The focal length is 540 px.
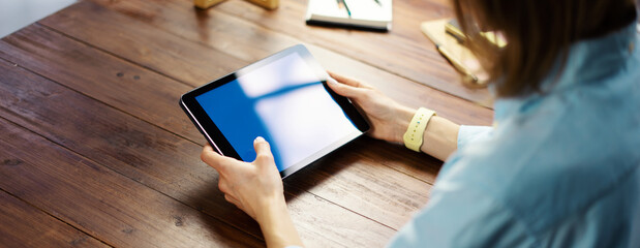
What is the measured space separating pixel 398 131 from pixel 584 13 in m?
0.59

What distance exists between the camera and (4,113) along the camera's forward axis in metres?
1.06

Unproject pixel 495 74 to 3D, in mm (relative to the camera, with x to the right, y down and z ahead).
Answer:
(203, -57, 621)

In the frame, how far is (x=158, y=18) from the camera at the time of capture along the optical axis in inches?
54.8

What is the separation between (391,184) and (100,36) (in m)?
0.78

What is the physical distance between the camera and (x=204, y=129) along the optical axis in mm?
959

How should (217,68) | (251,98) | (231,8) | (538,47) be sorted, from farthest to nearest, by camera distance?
(231,8), (217,68), (251,98), (538,47)

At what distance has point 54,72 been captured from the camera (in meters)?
1.17

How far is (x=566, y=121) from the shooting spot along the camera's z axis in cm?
55

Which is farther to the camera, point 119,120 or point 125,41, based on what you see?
point 125,41

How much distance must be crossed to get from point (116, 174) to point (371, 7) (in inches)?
33.1

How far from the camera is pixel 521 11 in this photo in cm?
55

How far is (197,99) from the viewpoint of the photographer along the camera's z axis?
0.99 m

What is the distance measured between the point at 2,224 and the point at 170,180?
0.27m

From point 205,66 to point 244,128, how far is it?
12.7 inches

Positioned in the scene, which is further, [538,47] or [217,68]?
[217,68]

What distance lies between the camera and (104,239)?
0.86 m

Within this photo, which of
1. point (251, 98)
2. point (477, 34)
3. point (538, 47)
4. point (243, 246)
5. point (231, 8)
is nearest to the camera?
point (538, 47)

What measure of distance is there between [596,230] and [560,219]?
0.04 meters

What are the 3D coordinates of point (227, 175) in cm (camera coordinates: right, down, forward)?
(-16, 9, 92)

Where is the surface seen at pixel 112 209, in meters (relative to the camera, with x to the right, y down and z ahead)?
(-0.35, 0.14, 0.91)

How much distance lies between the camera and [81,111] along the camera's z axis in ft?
3.56

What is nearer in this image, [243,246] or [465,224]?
[465,224]
